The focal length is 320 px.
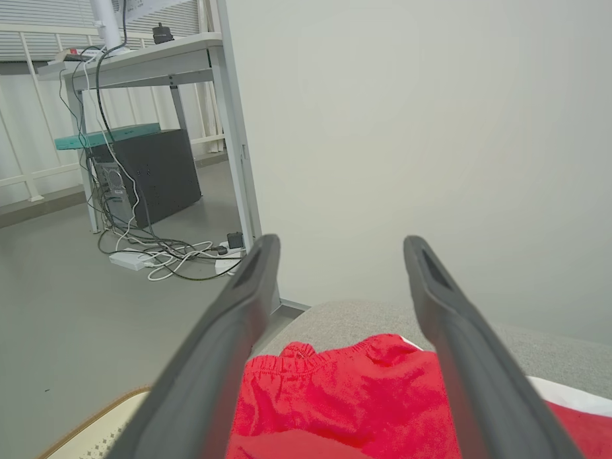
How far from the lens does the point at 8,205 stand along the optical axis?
7.630 feet

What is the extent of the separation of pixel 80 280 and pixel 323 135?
1238 millimetres

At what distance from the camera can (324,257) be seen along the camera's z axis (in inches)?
31.61

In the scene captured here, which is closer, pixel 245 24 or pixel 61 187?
pixel 245 24

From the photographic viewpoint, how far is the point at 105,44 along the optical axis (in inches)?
43.87

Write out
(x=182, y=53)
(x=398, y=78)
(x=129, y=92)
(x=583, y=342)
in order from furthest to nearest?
(x=129, y=92) → (x=182, y=53) → (x=398, y=78) → (x=583, y=342)

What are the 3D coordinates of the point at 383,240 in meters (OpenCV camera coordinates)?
(0.169, 0.025, 0.689)

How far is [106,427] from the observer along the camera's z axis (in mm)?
635

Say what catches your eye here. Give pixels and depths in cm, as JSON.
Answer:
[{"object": "pale perforated basket", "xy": [86, 436], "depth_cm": 61.2}, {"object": "garment", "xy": [350, 397], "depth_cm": 24.1}]

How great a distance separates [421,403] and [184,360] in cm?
23.3

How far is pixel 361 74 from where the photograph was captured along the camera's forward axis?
1.894ft

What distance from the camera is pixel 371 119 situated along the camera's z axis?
1.967 feet

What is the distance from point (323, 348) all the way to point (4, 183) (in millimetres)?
2783

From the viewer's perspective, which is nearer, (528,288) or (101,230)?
(528,288)

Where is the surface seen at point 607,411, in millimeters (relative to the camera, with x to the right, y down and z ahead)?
(200, 122, 185)

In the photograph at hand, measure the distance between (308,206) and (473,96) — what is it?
417 mm

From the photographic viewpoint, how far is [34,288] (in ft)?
4.600

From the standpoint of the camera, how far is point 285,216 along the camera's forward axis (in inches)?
32.31
